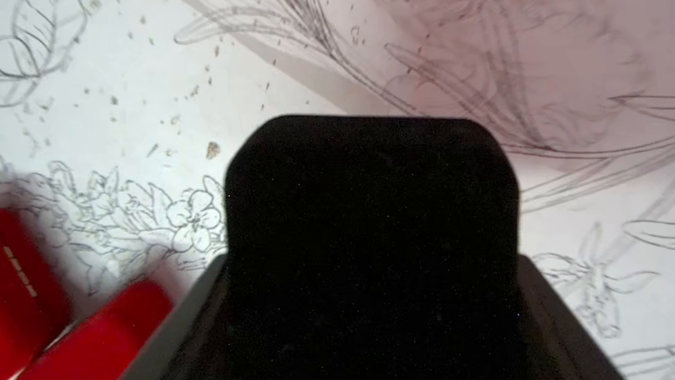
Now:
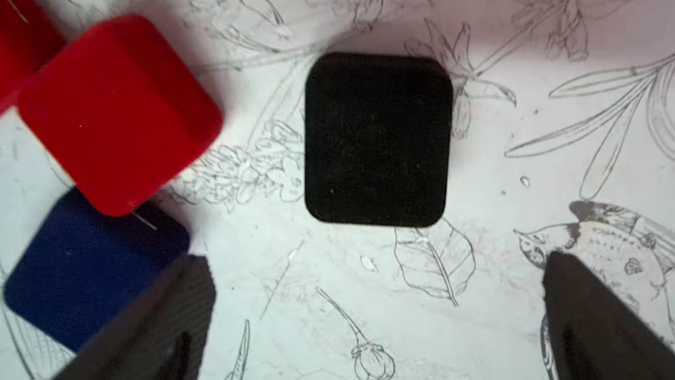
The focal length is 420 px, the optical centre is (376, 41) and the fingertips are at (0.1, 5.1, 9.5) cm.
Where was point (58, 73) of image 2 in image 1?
[55, 369]
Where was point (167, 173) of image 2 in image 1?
out of view
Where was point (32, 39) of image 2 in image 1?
[35, 316]
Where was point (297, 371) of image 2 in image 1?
out of view
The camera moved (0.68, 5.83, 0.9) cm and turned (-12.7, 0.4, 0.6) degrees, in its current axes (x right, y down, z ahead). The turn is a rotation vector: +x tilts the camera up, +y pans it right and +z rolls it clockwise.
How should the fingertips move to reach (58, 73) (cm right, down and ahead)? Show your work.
Match in image 1: (55, 369)
Lens distortion: small, but non-square pixels can throw off triangulation
Depth ≈ 15.1 cm
Right of the camera = (x - centre x) · depth / focal length = (58 - 376) · 15.1 / 420 = -11.4 cm
Down from the camera = (y - centre y) · depth / focal length = (73 - 41) · 15.1 / 420 = 1.2 cm
From the fingertips = (right, down, depth) - fingertips = (-11.4, 1.2, 15.1) - (0.1, 5.1, 9.5) = (-11.5, -3.9, 5.6) cm
Between the fingers? no
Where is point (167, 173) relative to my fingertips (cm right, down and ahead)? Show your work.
Match in image 1: out of view, so can't triangulate
Depth ≈ 15.7 cm
Right of the camera ≈ -7.8 cm
Down from the camera ≈ 4.6 cm
From the fingertips = (right, down, depth) - fingertips = (-7.8, 4.6, 15.7) - (0.1, 5.1, 9.5) = (-7.9, -0.5, 6.2) cm
Between the fingers? no
